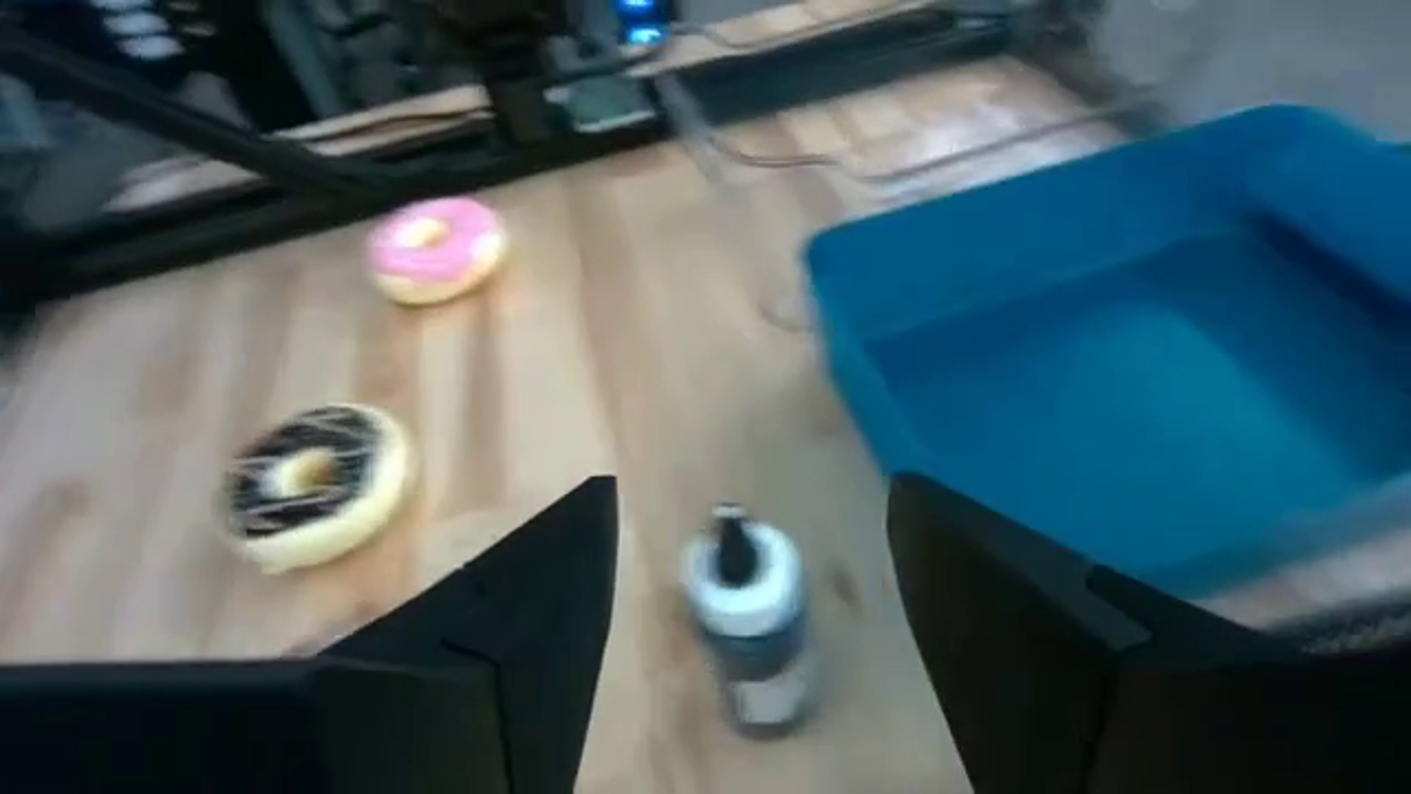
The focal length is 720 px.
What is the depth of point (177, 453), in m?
0.380
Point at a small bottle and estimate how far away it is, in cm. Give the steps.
Pixel: (741, 570)
Edges: (700, 630), (806, 609)
Apparent span = √((806 − 700)² + (630 − 609)²) = 108 px
True span ≈ 2.8 cm
Distance = focal length × true span ÷ apparent span = 720 × 2.8 ÷ 108 = 18.7 cm
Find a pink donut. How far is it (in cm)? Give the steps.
Pixel: (437, 234)
Edges: (369, 239), (501, 239)
Apparent span = 501 − 369 = 132 px
True span ≈ 8.2 cm
Distance = focal length × true span ÷ apparent span = 720 × 8.2 ÷ 132 = 44.7 cm
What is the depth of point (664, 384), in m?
0.362
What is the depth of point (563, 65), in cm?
51.2
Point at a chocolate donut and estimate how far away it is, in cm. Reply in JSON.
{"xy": [316, 481], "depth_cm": 31.7}
